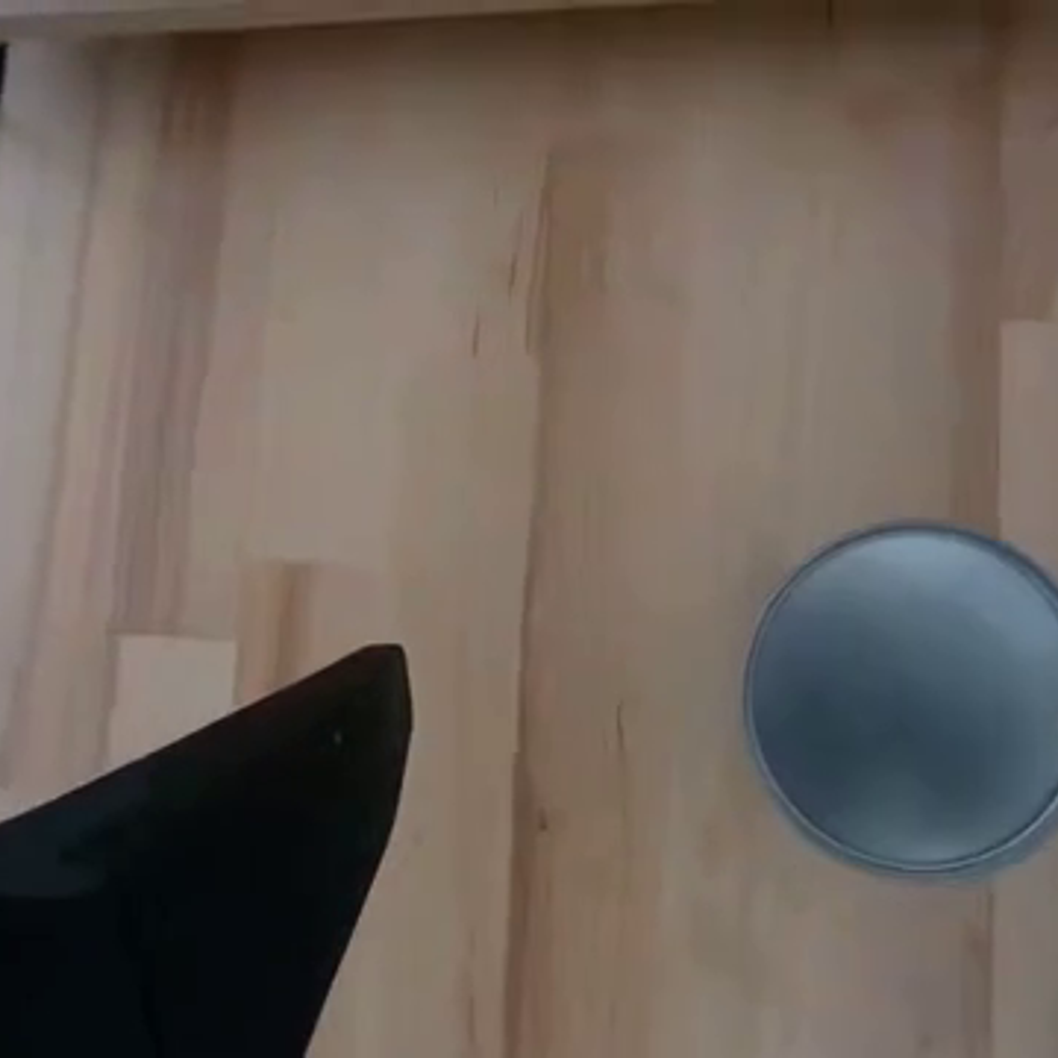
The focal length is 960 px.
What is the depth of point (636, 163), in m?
0.30
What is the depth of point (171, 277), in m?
0.31
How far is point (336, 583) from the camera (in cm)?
29.6
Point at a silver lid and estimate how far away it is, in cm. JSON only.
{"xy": [918, 645], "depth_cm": 18.0}
